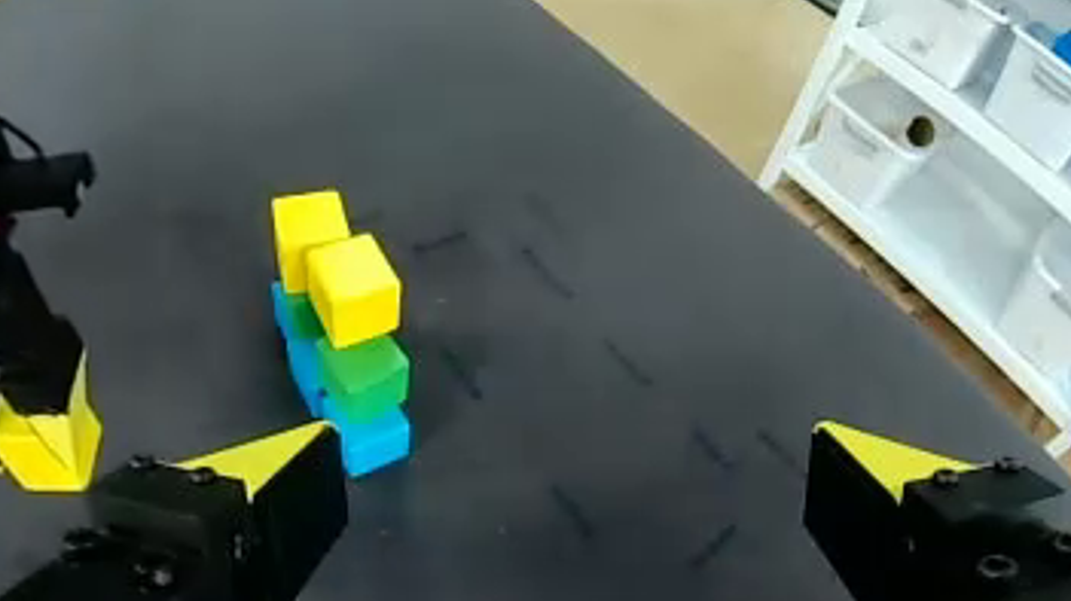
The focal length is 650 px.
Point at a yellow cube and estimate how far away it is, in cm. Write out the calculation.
Pixel: (352, 282)
Endpoints: (340, 243), (369, 337)
Span in the image = √((369 − 340)² + (337 − 243)²) = 98 px
Actual span ≈ 3.9 cm
Depth = focal length × actual span ÷ span in the image = 650 × 3.9 ÷ 98 = 25.9 cm
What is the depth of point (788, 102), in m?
2.313
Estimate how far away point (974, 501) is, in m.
0.067
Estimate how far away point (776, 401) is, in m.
0.358
